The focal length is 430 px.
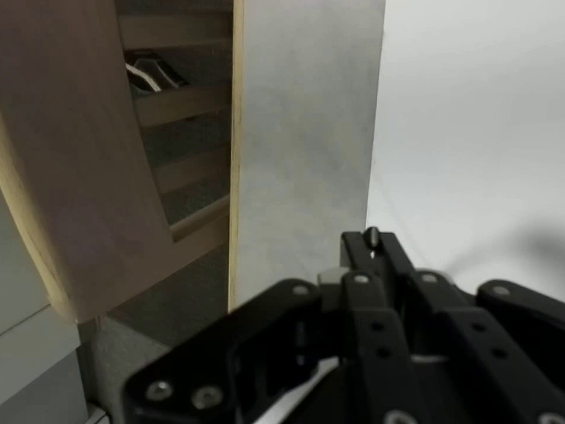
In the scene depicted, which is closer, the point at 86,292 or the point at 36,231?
the point at 36,231

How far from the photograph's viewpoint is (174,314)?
1.877 metres

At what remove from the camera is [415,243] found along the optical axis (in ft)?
1.037

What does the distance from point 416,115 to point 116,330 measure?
2199 mm

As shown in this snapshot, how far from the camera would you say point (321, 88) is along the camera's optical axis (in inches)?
11.93

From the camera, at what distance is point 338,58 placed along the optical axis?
0.948 ft

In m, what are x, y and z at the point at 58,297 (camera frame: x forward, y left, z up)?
(0.361, 0.184, -0.070)

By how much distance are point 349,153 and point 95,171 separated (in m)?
0.200

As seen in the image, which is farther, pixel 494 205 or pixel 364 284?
pixel 494 205

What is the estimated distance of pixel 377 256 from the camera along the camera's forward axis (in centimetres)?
15.8

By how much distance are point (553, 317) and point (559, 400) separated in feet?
0.133

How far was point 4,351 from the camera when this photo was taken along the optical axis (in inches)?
73.82

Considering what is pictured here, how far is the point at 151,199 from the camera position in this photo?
39.5 cm

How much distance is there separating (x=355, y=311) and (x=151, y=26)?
1.031 ft

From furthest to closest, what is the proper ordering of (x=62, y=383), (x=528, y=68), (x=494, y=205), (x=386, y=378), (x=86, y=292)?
(x=62, y=383) > (x=86, y=292) > (x=494, y=205) > (x=528, y=68) > (x=386, y=378)

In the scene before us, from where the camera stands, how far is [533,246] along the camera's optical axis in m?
0.277

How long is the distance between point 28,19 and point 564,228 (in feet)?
1.204

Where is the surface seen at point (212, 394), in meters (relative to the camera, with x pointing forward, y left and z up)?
(0.086, 0.014, -0.036)

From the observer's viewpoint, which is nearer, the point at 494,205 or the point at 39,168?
the point at 494,205

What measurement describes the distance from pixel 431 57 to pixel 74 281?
31.8cm

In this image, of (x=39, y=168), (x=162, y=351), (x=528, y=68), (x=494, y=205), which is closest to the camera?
(x=528, y=68)

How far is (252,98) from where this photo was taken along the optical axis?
0.333 metres

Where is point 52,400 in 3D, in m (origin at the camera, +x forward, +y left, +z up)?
(2.404, 1.257, -1.031)
